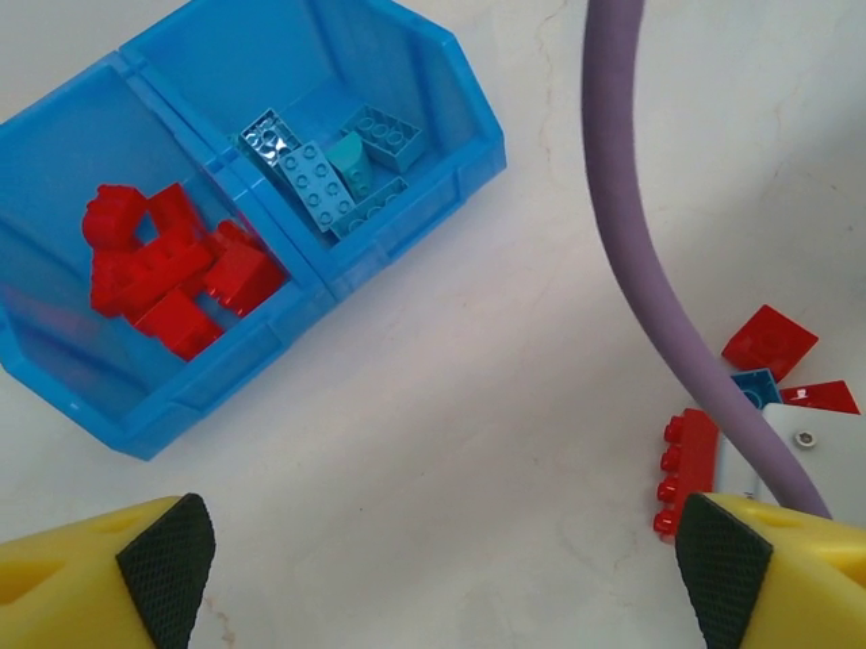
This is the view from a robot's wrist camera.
For someone standing across from the camera and looking straight back at it, is the small red plastic brick near [771, 341] to the left or right of the red lego near [176, 321]?
(A) right (B) left
B
Suppose the red lego near [176, 321] slid a tiny bit left within the picture. Would its on-screen distance from the small red plastic brick near [771, 341] grow?
(A) yes (B) no
A
